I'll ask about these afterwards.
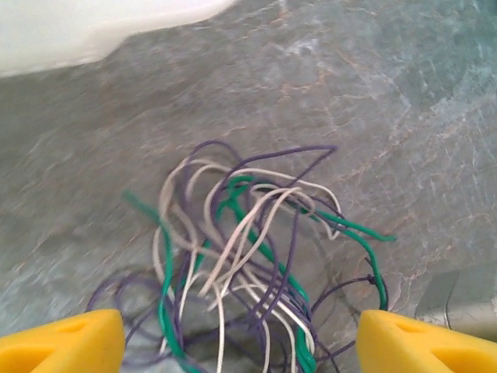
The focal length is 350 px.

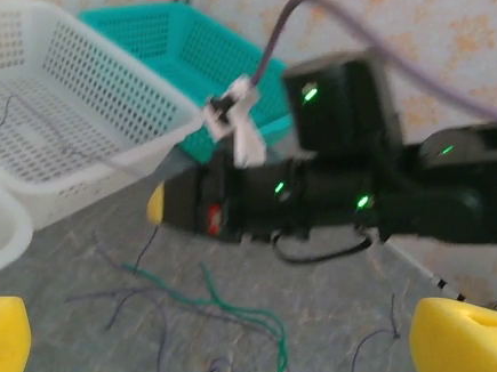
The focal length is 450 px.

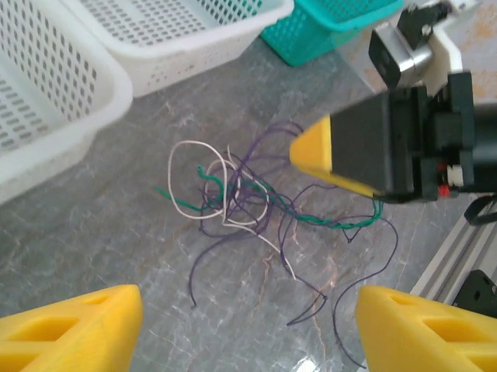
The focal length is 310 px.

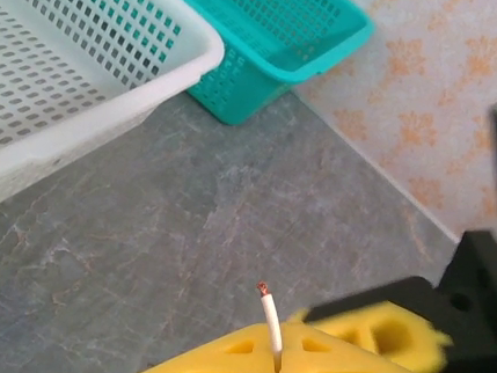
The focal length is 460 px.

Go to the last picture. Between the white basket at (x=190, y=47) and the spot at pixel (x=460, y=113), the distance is 0.357 m.
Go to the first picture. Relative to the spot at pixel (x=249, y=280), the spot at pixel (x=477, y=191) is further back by 0.086 m.
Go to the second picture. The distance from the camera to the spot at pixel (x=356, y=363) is 0.495 m.
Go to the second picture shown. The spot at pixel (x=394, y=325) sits 0.555 m from the camera.
